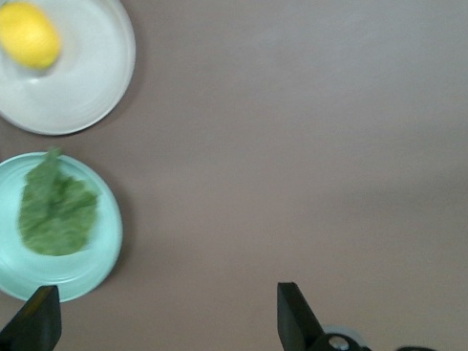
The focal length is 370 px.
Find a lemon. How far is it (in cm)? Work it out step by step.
Location: (27, 34)
Opposite edges: (6, 52), (47, 18)
Apparent size = √((47 − 6)² + (52 − 18)²) = 53 px
True size ≈ 6.0 cm
Distance from the camera = focal length × true size / apparent size = 370 × 6.0 / 53 = 41.9 cm
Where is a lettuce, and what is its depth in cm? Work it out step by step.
Location: (56, 209)
Opposite edges: (49, 256), (66, 173)
Apparent size = √((66 − 49)² + (256 − 173)²) = 85 px
True size ≈ 10.8 cm
Distance from the camera = focal length × true size / apparent size = 370 × 10.8 / 85 = 47.0 cm
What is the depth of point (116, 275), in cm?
49.7
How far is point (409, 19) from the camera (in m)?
0.452
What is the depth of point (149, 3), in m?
0.458
